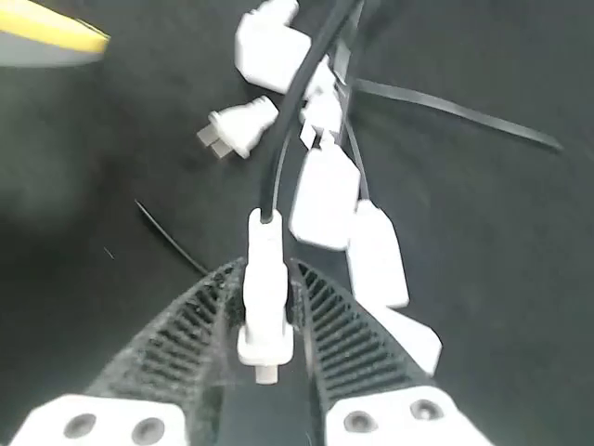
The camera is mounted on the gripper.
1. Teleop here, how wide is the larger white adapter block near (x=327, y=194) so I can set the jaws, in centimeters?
~3.5 cm.
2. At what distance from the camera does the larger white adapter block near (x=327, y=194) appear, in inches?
~9.5 in.
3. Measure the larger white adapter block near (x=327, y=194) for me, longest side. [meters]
~0.059 m.
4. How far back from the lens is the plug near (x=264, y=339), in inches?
~4.7 in.
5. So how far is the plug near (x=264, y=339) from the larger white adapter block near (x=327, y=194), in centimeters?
~13.3 cm.
